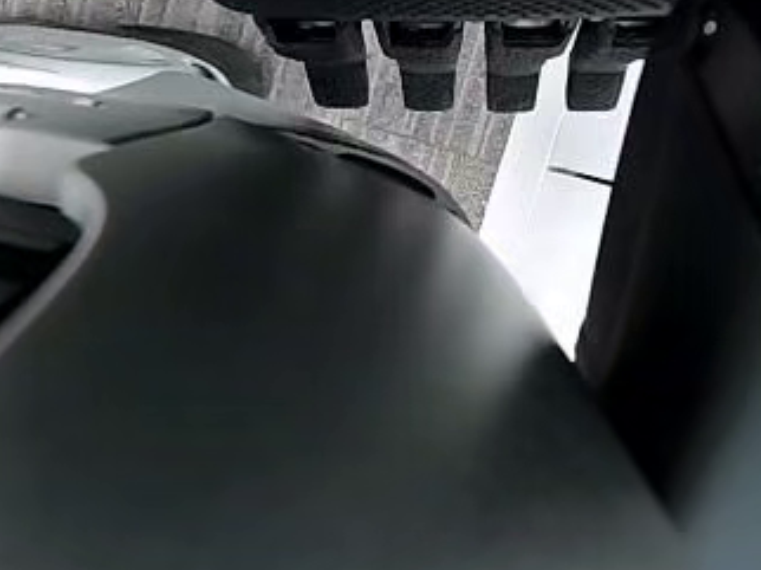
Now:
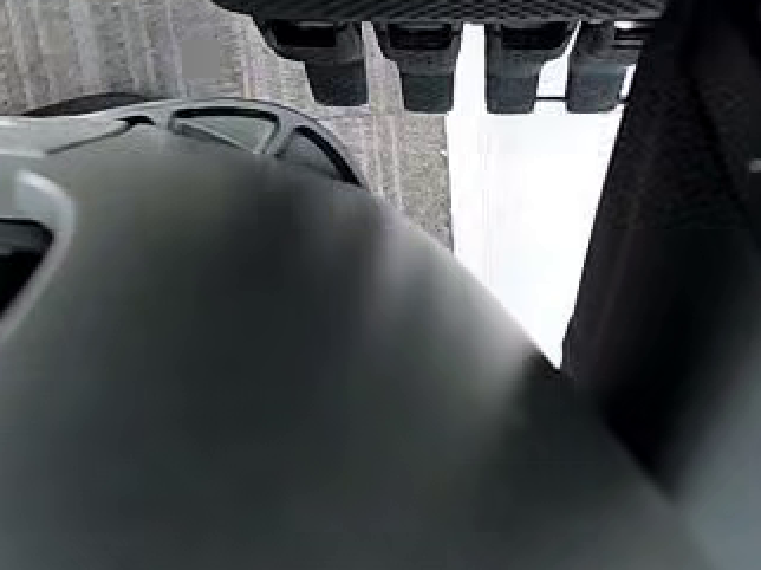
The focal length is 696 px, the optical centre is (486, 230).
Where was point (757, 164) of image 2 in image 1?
on the gripper
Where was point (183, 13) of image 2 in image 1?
out of view
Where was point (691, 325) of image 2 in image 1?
on the gripper
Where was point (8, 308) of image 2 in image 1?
on the gripper
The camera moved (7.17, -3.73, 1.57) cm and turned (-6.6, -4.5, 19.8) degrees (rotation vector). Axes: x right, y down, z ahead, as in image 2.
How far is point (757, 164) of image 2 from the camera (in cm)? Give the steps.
Match in image 1: it moves with the camera, so can't triangulate
Depth: about 5.0 cm
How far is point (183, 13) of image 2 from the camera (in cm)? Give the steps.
Match in image 1: out of view, so can't triangulate
Depth: about 52.4 cm
